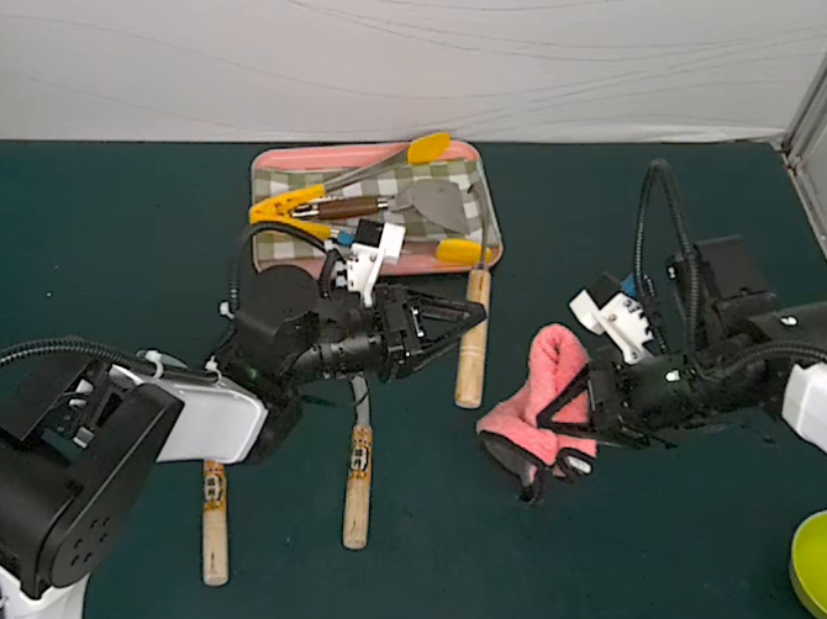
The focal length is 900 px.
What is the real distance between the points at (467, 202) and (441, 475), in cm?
37.3
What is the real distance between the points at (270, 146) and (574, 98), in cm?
41.6
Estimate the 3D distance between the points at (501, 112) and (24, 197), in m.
0.649
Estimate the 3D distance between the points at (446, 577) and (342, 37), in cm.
64.9
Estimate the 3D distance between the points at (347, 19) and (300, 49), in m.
0.071
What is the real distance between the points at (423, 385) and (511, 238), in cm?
36.6
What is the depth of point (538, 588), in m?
0.869
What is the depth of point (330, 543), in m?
0.883
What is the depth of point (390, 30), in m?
1.152
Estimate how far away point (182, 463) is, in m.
0.613
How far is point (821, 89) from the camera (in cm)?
118.7
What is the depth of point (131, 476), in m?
0.528
